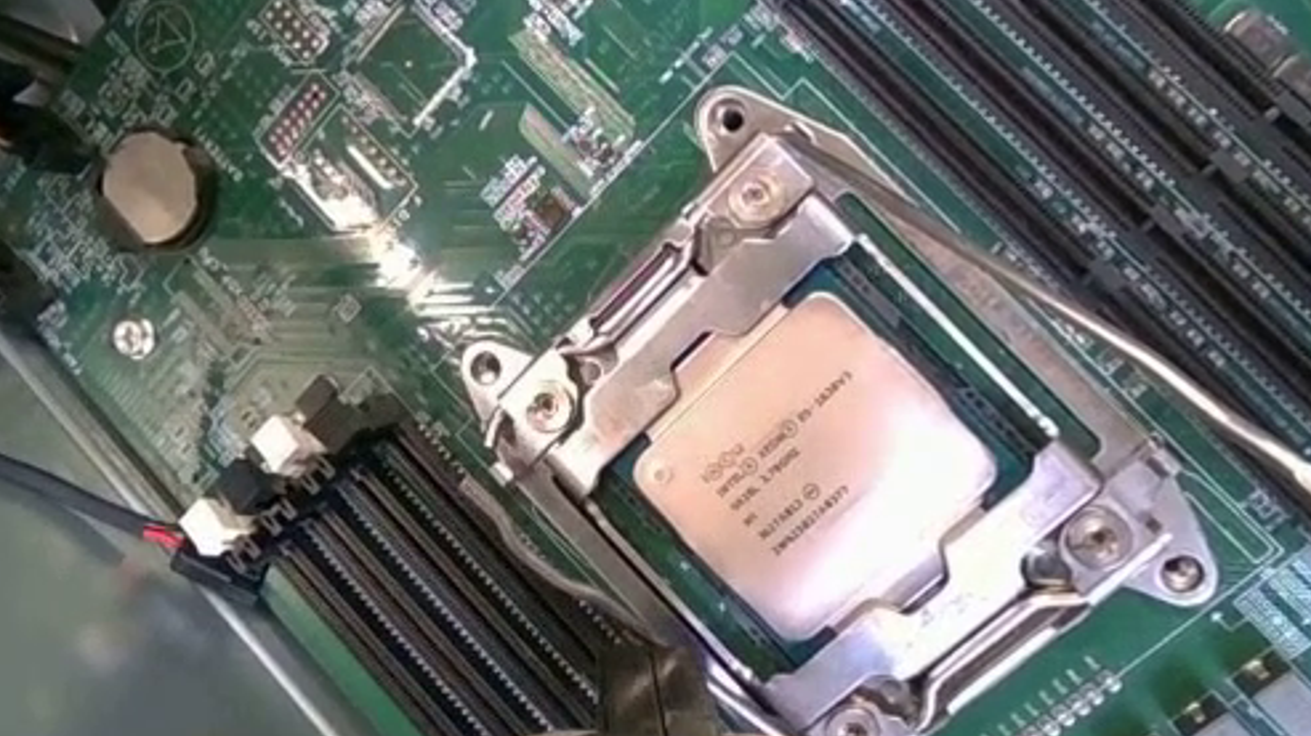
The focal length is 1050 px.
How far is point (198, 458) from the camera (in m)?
0.195
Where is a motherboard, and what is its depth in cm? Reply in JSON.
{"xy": [517, 94], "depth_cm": 17.1}
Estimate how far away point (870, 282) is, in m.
0.154
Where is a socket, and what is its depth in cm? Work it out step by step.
Pixel: (846, 508)
Edges: (691, 625), (1006, 293)
Size in the image = √((1006 - 691)² + (625 - 293)²) = 458 px
Actual size ≈ 6.9 cm
Distance from the camera = focal length × actual size / size in the image = 1050 × 6.9 / 458 = 15.8 cm
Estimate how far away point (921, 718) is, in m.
0.158
